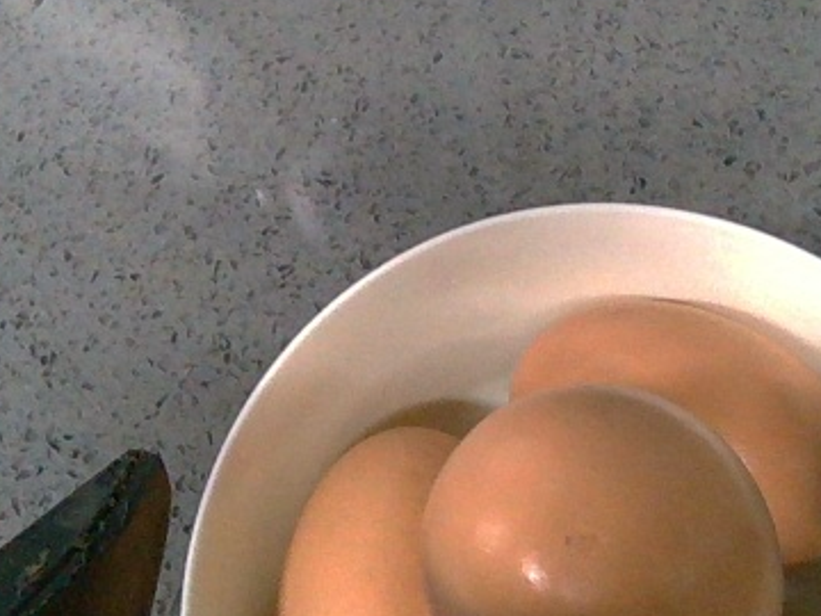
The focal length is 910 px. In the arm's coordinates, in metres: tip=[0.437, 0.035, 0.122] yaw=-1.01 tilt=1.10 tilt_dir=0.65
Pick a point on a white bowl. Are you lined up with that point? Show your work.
White bowl: at (423, 343)
Spot straight below the gripper: (513, 477)
Gap right in the image ≈ -0.018 m
Gap up in the image ≈ 0.039 m
Image right, in the arm's axes = (cos(yaw), sin(yaw)) = (cos(-1.01), sin(-1.01)) = (0.532, -0.847)
Image up, in the arm's axes = (-sin(yaw), cos(yaw)) = (0.847, 0.532)
Move = gap right * image right + gap up * image up = -0.018 * (0.532, -0.847) + 0.039 * (0.847, 0.532) = (0.023, 0.036) m
New position = tip + move = (0.437, 0.035) + (0.023, 0.036) = (0.460, 0.071) m
Distance to move = sqrt(0.023^2 + 0.036^2) = 0.043 m
Lined up (within 0.02 m)? 0.043 >= 0.02, so no
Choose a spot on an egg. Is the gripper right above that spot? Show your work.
Egg: at (605, 580)
Spot straight below the gripper: (513, 477)
Gap right in the image ≈ 0.009 m
Gap up in the image ≈ -0.013 m
Image right, in the arm's axes = (cos(yaw), sin(yaw)) = (cos(-1.01), sin(-1.01)) = (0.532, -0.847)
Image up, in the arm's axes = (-sin(yaw), cos(yaw)) = (0.847, 0.532)
Move = gap right * image right + gap up * image up = 0.009 * (0.532, -0.847) + (-0.013) * (0.847, 0.532) = (-0.006, -0.015) m
New position = tip + move = (0.437, 0.035) + (-0.006, -0.015) = (0.431, 0.020) m
Distance to move = sqrt((-0.006)^2 + (-0.015)^2) = 0.016 m
Lined up (within 0.02 m)? 0.016 < 0.02, so yes
